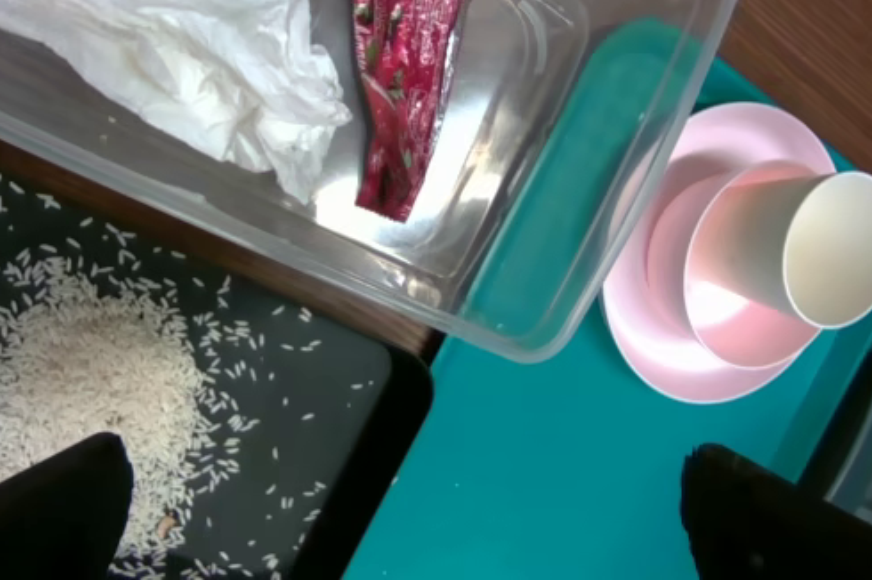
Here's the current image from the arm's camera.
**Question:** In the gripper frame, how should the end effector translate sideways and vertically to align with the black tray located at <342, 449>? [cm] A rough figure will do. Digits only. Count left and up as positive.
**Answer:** [4, -16]

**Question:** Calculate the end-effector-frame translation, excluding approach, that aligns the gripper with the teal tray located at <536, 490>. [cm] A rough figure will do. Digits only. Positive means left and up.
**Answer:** [-8, -22]

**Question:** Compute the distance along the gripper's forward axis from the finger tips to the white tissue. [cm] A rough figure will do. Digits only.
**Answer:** 18

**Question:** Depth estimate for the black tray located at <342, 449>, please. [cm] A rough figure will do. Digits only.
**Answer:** 32

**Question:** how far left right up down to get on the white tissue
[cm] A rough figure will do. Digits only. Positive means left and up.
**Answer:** [10, 6]

